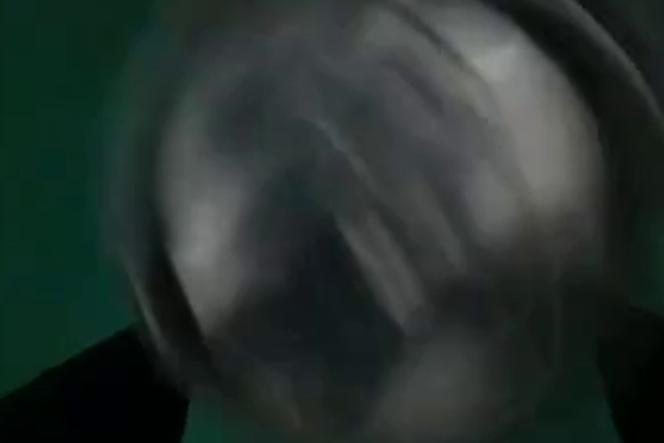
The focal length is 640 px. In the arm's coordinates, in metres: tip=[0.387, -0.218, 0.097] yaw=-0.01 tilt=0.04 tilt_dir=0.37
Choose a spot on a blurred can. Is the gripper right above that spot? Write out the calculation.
Blurred can: at (366, 200)
Where the gripper would land: (380, 329)
Gap right in the picture ≈ -0.006 m
Gap up in the picture ≈ 0.033 m
Picture right, in the arm's axes = (cos(yaw), sin(yaw)) = (cos(-0.01), sin(-0.01)) = (1.000, -0.010)
Picture up, in the arm's axes = (-sin(yaw), cos(yaw)) = (0.010, 1.000)
Move = gap right × picture right + gap up × picture up = -0.006 × (1.000, -0.010) + 0.033 × (0.010, 1.000) = (-0.006, 0.033) m
Target = tip + move = (0.387, -0.218) + (-0.006, 0.033) = (0.381, -0.185) m
Distance to move = √((-0.006)² + 0.033²) = 0.034 m
Lined up (within 0.02 m)? 0.034 ≥ 0.02, so no
